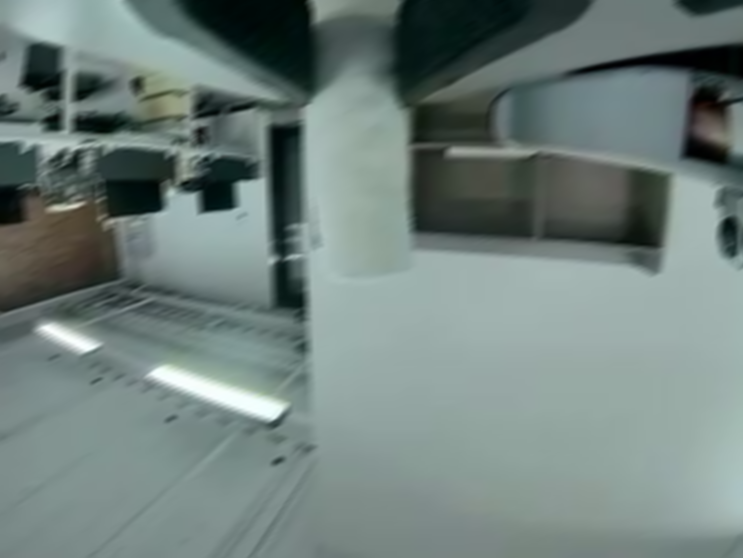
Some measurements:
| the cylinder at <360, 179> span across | 3 cm. |
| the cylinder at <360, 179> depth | 10 cm. |
